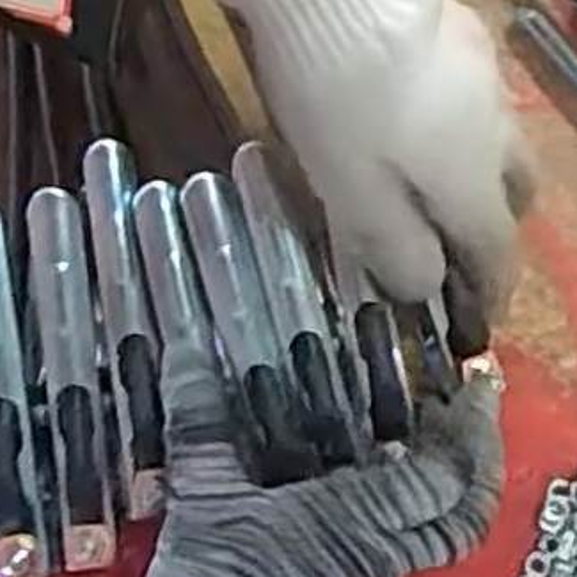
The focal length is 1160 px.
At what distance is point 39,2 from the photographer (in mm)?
364

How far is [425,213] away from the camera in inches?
15.74

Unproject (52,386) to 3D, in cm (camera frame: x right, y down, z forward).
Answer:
(-8.6, 3.6, 42.5)

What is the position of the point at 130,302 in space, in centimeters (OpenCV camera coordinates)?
(-5.8, 0.5, 42.8)

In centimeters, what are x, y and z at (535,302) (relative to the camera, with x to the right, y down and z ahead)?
(10.1, 0.6, 46.9)

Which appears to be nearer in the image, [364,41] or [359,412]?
[364,41]

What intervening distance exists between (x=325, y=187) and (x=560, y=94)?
144 millimetres

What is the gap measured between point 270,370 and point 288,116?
0.096 meters

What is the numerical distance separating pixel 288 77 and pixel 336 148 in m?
0.028

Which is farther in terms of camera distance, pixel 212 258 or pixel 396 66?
pixel 212 258

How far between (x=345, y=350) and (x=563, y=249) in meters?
0.107

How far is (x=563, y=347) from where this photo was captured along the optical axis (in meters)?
0.464

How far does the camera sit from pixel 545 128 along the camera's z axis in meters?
0.483

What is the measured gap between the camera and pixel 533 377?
1.518 feet

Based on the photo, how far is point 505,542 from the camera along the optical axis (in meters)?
0.450

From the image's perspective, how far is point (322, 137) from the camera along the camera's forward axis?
1.246 feet

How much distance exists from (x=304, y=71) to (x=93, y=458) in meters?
0.158

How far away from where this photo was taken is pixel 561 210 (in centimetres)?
47.5

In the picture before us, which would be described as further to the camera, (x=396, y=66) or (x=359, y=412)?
(x=359, y=412)

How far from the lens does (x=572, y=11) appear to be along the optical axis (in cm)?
48.5

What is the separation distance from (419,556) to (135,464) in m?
0.110
